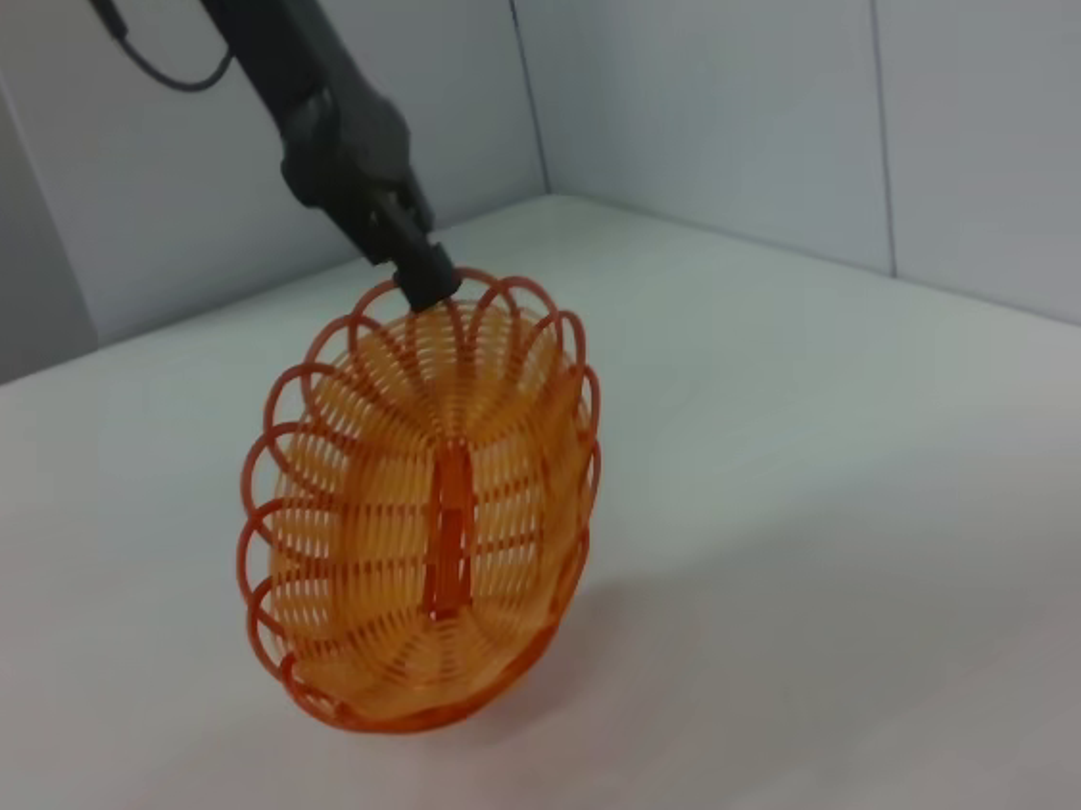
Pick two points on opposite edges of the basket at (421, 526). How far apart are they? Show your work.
Physical span ~ 14.5 cm
Opposite edges: (407, 731), (430, 312)
Span in the image = sqrt((430 - 407)**2 + (731 - 312)**2) = 420 px
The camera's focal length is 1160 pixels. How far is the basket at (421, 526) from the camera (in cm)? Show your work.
Depth = focal length * physical span / span in the image = 1160 * 14.5 / 420 = 40.0 cm
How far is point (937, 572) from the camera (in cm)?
42.7
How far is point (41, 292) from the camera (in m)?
0.972
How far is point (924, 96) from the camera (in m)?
0.615
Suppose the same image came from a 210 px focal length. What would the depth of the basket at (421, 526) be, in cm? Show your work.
Depth = focal length * physical span / span in the image = 210 * 14.5 / 420 = 7.2 cm
